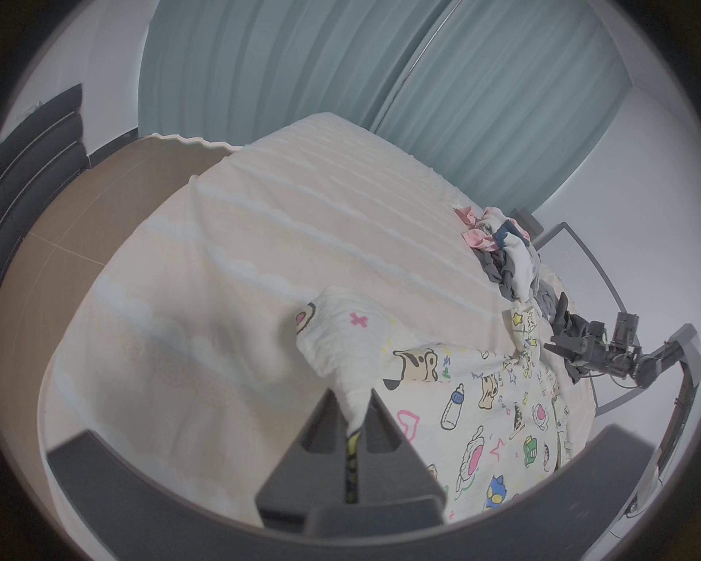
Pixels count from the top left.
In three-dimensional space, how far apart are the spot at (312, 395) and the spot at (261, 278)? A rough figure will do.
95 millimetres.
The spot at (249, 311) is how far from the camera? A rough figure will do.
124 millimetres.
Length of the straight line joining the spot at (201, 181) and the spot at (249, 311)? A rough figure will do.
186 millimetres.
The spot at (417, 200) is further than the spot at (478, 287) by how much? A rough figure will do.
117 millimetres.
